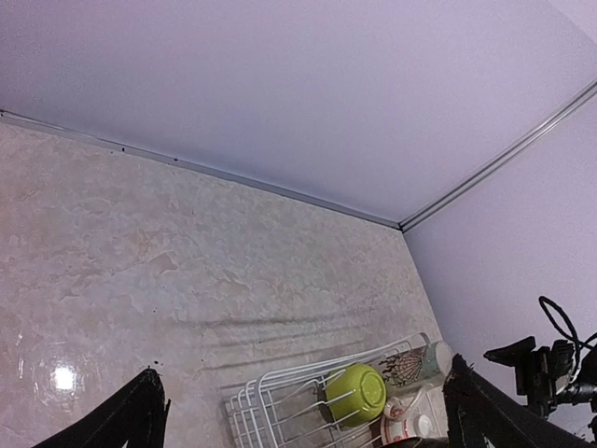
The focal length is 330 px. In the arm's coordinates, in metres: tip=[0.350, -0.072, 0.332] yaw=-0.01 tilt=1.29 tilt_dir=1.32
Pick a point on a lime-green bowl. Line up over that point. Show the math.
Lime-green bowl: pixel (361, 380)
Going straight down, the gripper lands at: (118, 427)
Gap right in the image ≈ 0.323 m
Gap up in the image ≈ 0.111 m
Image right, in the arm's axes = (cos(yaw), sin(yaw)) = (cos(-0.01), sin(-0.01)) = (1.000, -0.010)
Image up, in the arm's axes = (-sin(yaw), cos(yaw)) = (0.010, 1.000)
Move = gap right * image right + gap up * image up = 0.323 * (1.000, -0.010) + 0.111 * (0.010, 1.000) = (0.324, 0.108) m
Goal = tip + move = (0.350, -0.072) + (0.324, 0.108) = (0.674, 0.036) m
Distance to move = sqrt(0.324^2 + 0.108^2) = 0.342 m
Lined up already (within 0.02 m)? 0.342 >= 0.02, so no
